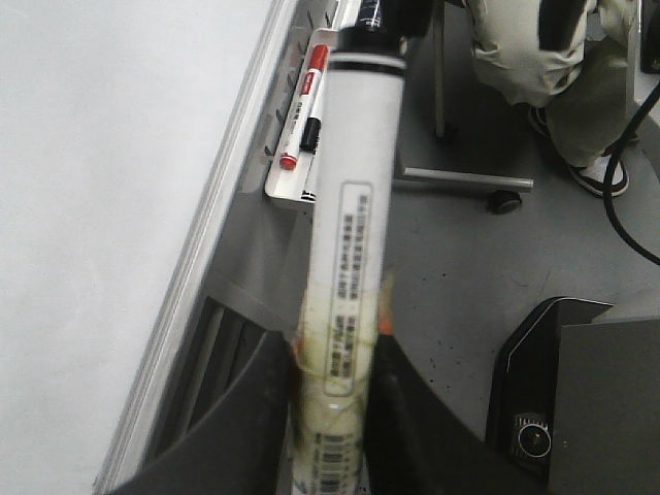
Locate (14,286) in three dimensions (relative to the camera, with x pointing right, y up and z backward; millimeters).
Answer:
(-151, -28, -245)

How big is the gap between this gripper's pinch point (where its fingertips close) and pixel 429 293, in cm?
102.9

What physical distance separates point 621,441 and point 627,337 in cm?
12.4

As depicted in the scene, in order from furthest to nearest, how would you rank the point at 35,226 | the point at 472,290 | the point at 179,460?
1. the point at 472,290
2. the point at 35,226
3. the point at 179,460

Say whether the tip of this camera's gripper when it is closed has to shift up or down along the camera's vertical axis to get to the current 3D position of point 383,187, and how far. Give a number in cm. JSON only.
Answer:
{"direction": "up", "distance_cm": 4.1}

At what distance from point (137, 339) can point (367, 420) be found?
20.8 centimetres

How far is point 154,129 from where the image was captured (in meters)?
0.30

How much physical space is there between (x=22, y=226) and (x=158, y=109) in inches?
3.90

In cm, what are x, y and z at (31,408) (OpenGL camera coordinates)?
(-14.3, -8.7, -24.6)

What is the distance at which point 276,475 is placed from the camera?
4.45 inches

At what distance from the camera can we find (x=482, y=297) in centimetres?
108.8

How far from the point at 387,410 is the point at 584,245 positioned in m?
1.12

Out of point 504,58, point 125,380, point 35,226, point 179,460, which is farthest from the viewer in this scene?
point 504,58

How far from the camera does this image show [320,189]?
0.10 m

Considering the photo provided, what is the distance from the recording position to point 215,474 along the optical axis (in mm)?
64

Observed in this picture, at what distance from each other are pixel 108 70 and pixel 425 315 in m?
0.92

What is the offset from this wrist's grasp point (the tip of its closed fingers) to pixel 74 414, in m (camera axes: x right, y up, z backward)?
(-0.129, -0.061, -0.143)

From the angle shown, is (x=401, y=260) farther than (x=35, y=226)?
Yes

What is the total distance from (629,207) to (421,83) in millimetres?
570

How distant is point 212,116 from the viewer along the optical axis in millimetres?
328

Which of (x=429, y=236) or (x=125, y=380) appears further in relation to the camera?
(x=429, y=236)

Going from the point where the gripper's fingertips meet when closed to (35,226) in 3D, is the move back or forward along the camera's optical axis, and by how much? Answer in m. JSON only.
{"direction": "forward", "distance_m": 0.137}

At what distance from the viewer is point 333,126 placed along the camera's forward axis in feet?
0.32

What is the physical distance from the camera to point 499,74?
80.1 cm

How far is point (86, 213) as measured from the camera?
0.885ft

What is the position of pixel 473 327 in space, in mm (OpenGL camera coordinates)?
(299, -210, -1068)
